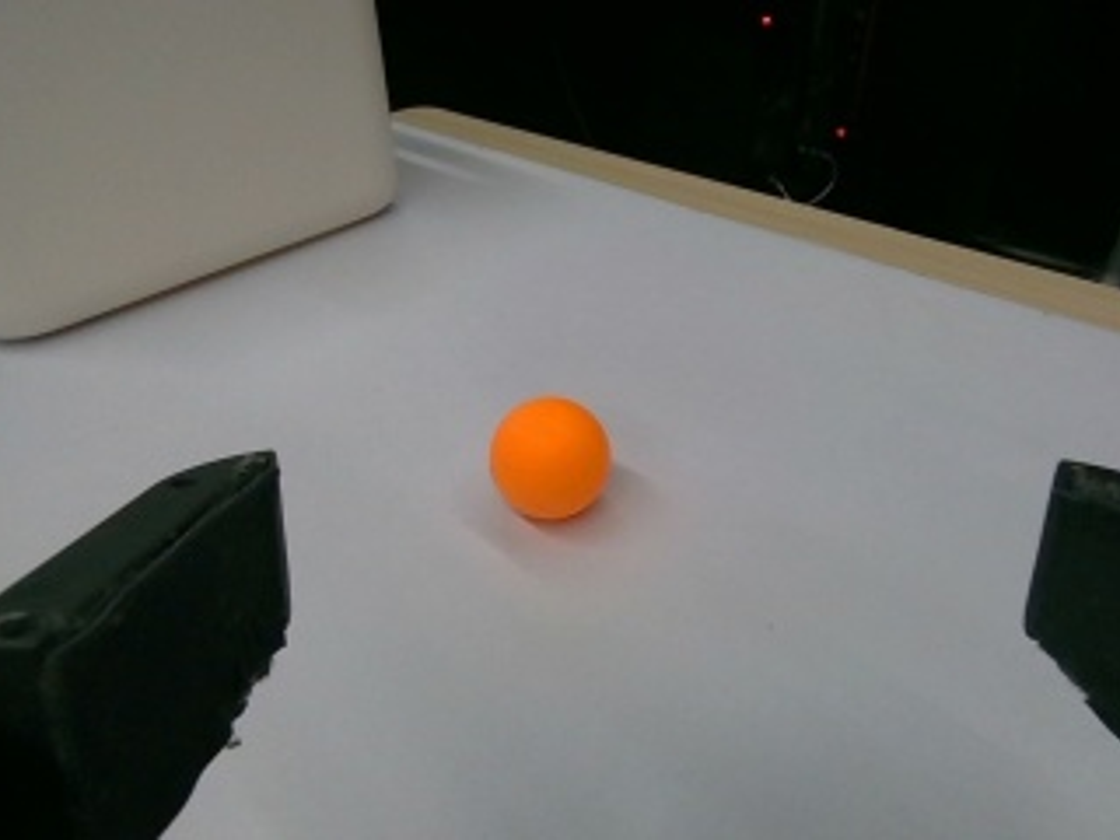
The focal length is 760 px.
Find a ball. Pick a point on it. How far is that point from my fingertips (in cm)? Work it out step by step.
Where the fingertips would meet: at (639, 478), depth ≈ 11.2 cm
Ball: at (547, 460), depth ≈ 23.5 cm
Ahead = object depth − fingertip depth = 23.5 − 11.2 = 12.3 cm
Right of the fingertips ≈ -1.8 cm
Down from the fingertips ≈ 0.4 cm
Straight-line distance = √(ahead² + right² + down²) = √(12.3² + (-1.8)² + 0.4²) = 12.4 cm
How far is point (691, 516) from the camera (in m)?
0.252
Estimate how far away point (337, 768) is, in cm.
18.9
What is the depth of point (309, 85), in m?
0.395
